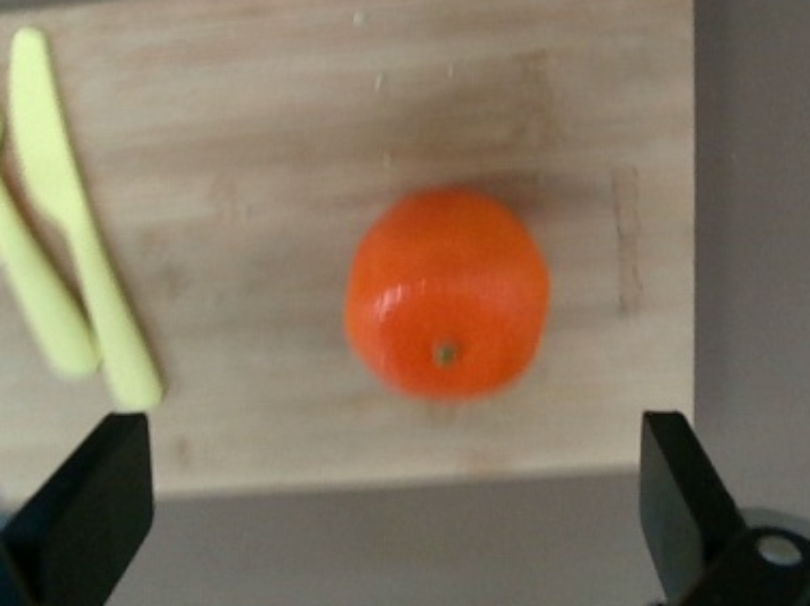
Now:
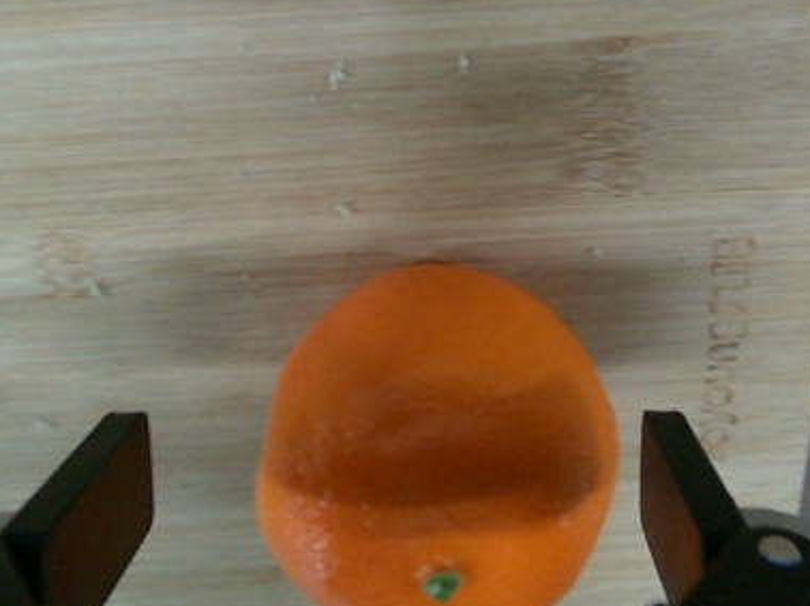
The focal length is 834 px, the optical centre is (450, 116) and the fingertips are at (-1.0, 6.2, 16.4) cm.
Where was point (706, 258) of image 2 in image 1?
[608, 180]
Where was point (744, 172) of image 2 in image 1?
[624, 127]
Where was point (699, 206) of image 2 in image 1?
[599, 148]
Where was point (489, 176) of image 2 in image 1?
[471, 135]
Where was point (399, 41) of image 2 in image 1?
[413, 59]
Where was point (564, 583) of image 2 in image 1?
[519, 358]
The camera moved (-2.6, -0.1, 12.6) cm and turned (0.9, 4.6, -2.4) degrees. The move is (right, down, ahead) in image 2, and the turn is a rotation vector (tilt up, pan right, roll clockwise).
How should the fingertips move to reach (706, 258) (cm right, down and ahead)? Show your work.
In image 1: (608, 180)
Lens distortion: small
Without the rotation = (608, 180) rotated by (-0.9, -4.6, 2.4) degrees = (537, 197)
Disparity in x = 537 - 706 = -169 px
Pixels from centre = 537 - 450 = 87 px
Depth = (focal length · move right - pixels from centre · move ahead) / disparity = (834 · (-2.6) - 87 · 12.6) / (-169) = (-2168.4 - 1096.2) / (-169) = -3264.6 / (-169) = 19.3 cm
Right of the camera = (x - centre x) · depth / focal length = (706 - 450) · 19.3 / 834 = 5.9 cm
Down from the camera = (y - centre y) · depth / focal length = (258 - 116) · 19.3 / 834 = 3.3 cm
From the fingertips = (right, down, depth) - fingertips = (5.9, 3.3, 19.3) - (-1.0, 6.2, 16.4) = (6.9, -2.9, 2.9) cm
If I closed now, would that point be between the fingertips? no
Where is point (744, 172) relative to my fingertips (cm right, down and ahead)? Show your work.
In image 1: (624, 127)
Lens distortion: small
Without the rotation = (624, 127) rotated by (-0.9, -4.6, 2.4) degrees = (554, 146)
Disparity in x = 554 - 744 = -190 px
Pixels from centre = 554 - 450 = 104 px
Depth = (focal length · move right - pixels from centre · move ahead) / disparity = (834 · (-2.6) - 104 · 12.6) / (-190) = (-2168.4 - 1310.4) / (-190) = -3478.8 / (-190) = 18.3 cm
Right of the camera = (x - centre x) · depth / focal length = (744 - 450) · 18.3 / 834 = 6.5 cm
Down from the camera = (y - centre y) · depth / focal length = (172 - 116) · 18.3 / 834 = 1.2 cm
From the fingertips = (right, down, depth) - fingertips = (6.5, 1.2, 18.3) - (-1.0, 6.2, 16.4) = (7.5, -5.0, 1.9) cm
If I closed now, would that point be between the fingertips? no
